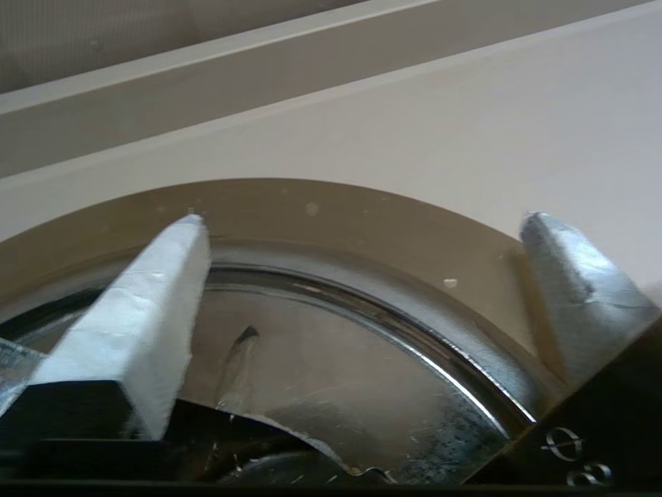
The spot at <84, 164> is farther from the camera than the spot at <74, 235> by 0.031 m.
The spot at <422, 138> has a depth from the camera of 0.184 m.
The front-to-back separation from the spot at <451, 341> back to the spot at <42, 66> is 0.066 m.
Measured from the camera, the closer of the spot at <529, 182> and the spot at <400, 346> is the spot at <400, 346>.
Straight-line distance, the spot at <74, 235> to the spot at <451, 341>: 0.136 m.
